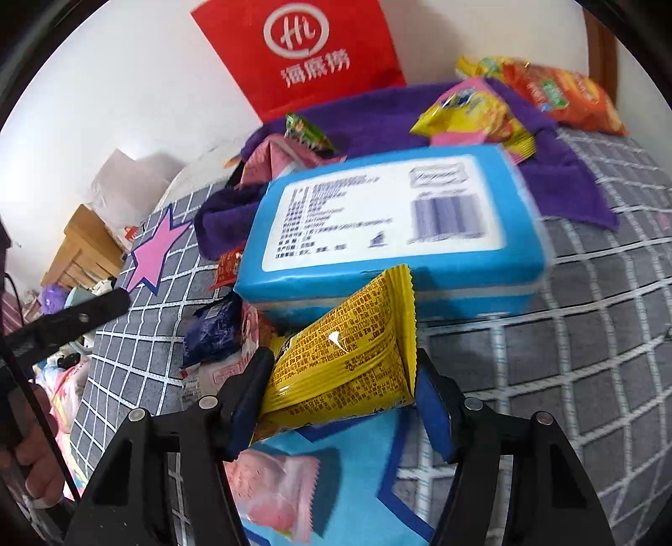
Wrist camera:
Could you tell me how far apart the point at [288, 287] and the point at [358, 305] really are?
=> 4.0 centimetres
Which is nearer to us in this shot, the point at [177, 213] or the point at [303, 456]?
=> The point at [303, 456]
What's the camera depth reading for the point at [290, 278]?
=> 11.9 centimetres
Quick check: how far is the point at [177, 213] from the point at [290, 278]?
=> 33.5 centimetres
I want to know how far the point at [358, 305] is from the camera.
=> 9.7 centimetres
Please report the distance between the lens and the point at [359, 217].
=> 11.9 centimetres
